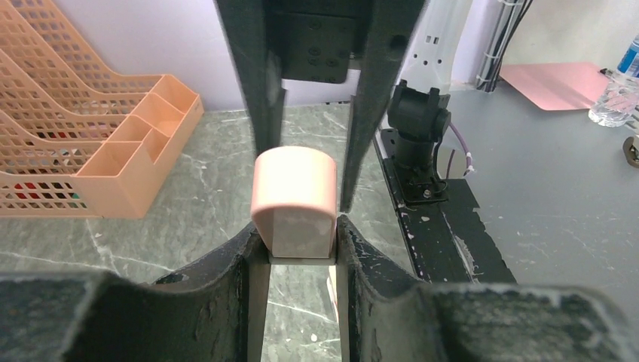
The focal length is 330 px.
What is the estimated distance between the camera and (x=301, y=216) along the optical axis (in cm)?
8.0

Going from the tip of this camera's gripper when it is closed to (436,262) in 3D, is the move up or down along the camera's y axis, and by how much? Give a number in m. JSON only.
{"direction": "down", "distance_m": 0.087}

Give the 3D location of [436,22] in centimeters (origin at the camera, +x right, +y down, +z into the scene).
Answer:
(15.3, -20.8, 41.8)

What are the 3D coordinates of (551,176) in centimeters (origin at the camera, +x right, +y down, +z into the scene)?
(38.7, -1.0, 53.7)

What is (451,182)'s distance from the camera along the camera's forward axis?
0.54 m

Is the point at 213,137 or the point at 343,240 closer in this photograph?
the point at 343,240

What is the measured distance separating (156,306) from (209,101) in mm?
796

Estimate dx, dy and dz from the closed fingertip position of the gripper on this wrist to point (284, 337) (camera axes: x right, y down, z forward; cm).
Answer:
(-3.3, 15.7, 21.6)

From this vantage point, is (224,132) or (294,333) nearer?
(294,333)

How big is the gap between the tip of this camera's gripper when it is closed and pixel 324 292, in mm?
281

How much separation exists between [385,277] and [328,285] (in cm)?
34.7

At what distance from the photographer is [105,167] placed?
19.70 inches

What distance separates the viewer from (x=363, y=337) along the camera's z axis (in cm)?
6.8

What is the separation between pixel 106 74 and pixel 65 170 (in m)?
0.24

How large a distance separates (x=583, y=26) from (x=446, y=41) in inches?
28.54

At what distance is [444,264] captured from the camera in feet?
1.40

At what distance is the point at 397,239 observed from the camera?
1.509 ft

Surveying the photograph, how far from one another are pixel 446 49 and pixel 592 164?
363mm

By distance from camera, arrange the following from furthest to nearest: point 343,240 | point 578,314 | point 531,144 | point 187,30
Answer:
point 187,30, point 531,144, point 343,240, point 578,314

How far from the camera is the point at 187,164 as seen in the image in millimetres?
600

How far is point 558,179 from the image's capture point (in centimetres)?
53.2

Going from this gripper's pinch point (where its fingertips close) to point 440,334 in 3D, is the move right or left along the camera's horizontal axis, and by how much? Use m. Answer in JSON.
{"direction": "right", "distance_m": 0.020}

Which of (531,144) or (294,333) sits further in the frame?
(531,144)

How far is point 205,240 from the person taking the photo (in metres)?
0.47

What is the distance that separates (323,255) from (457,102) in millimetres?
706

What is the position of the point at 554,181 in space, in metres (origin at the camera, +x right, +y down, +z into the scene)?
(0.388, -0.003, 0.529)

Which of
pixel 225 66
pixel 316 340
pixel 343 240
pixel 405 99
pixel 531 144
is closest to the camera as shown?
pixel 343 240
